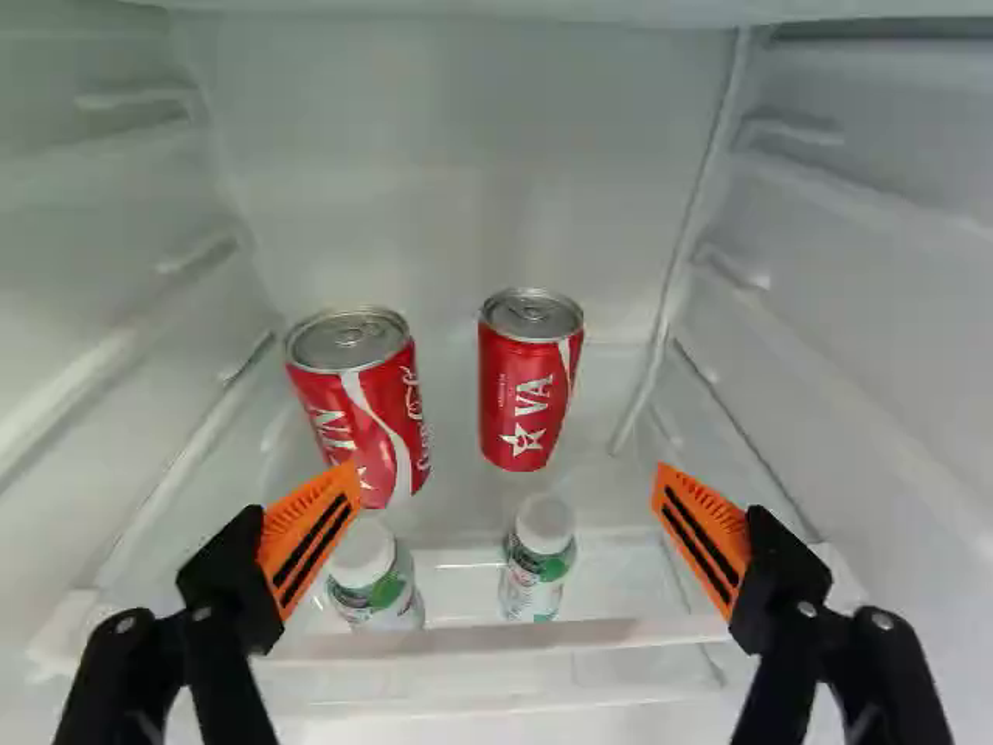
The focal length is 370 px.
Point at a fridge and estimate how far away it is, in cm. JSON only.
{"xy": [753, 182], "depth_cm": 27.0}
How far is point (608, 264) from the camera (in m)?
0.34
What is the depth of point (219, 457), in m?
0.28
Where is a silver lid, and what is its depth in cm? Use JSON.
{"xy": [522, 314], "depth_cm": 20.2}
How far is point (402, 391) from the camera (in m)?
0.18
